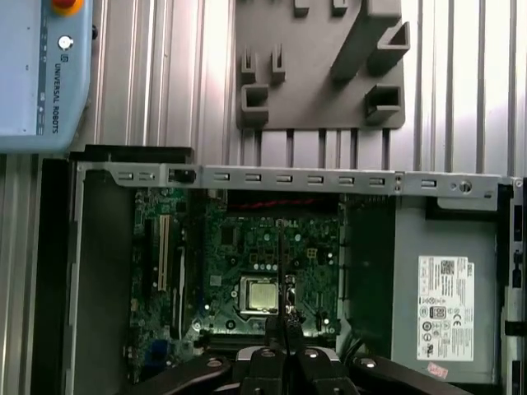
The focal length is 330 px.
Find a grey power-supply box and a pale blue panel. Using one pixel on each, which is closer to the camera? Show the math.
Grey power-supply box: pixel (408, 247), depth ≈ 24.4 cm
Pale blue panel: pixel (42, 74), depth ≈ 36.8 cm
Depths: 24.4 < 36.8
Closer: grey power-supply box
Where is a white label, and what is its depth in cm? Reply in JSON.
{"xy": [445, 309], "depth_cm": 24.3}
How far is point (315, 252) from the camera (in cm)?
38.4
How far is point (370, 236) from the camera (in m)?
0.304
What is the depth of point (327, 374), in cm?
10.1
